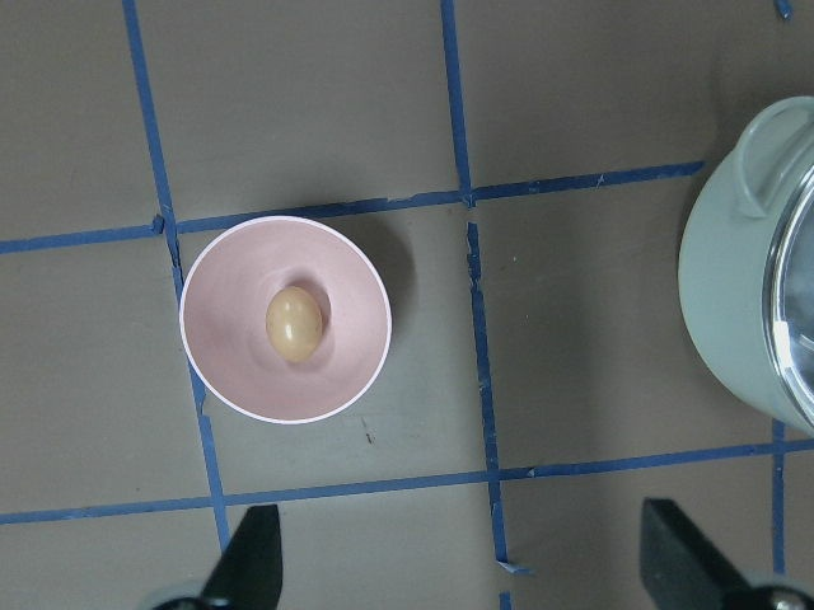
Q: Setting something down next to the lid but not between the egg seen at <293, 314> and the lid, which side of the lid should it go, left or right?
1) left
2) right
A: 2)
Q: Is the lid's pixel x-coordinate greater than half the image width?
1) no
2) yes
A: 2)
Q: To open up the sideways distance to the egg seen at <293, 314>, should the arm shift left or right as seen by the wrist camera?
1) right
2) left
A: 1)
